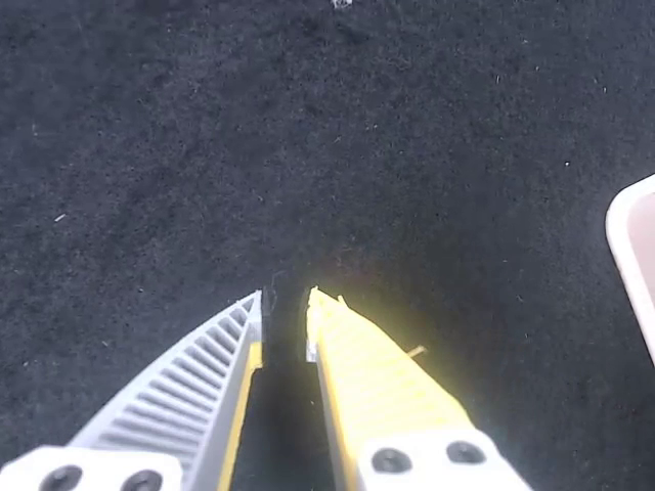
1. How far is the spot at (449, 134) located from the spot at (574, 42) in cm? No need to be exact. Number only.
7
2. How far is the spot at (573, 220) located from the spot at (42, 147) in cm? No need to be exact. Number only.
20
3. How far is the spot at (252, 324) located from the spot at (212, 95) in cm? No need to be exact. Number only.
8
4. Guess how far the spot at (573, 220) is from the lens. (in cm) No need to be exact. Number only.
19
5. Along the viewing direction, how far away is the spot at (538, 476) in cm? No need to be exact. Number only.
18
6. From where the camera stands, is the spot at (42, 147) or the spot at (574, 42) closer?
spot at (42, 147)
